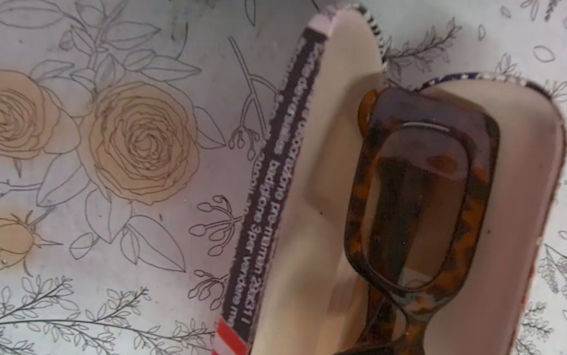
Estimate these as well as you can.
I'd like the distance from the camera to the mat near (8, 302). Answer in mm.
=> I'd estimate 138mm.
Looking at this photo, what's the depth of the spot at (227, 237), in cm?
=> The camera is 14.8cm from the spot at (227, 237).
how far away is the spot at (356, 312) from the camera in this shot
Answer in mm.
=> 141mm from the camera.
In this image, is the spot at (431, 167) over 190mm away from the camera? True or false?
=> false
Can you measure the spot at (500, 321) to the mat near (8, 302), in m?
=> That's roughly 0.165m.
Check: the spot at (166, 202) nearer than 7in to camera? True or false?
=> true
